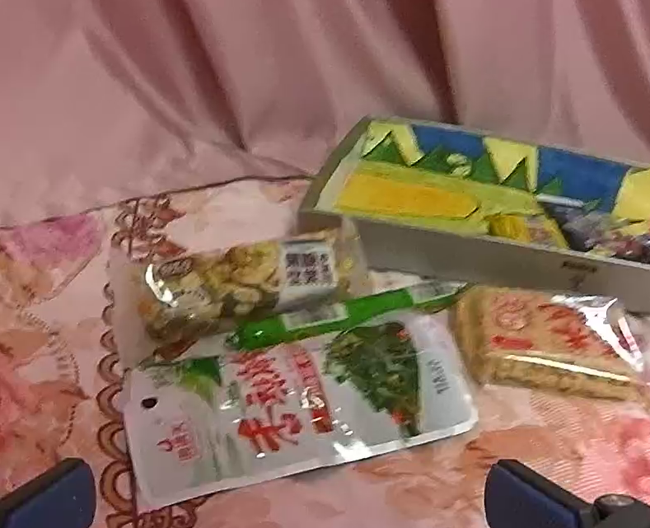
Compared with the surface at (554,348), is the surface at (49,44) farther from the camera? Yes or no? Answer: yes
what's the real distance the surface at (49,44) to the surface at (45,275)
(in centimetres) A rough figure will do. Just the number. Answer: 27
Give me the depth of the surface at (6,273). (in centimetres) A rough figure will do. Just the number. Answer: 34
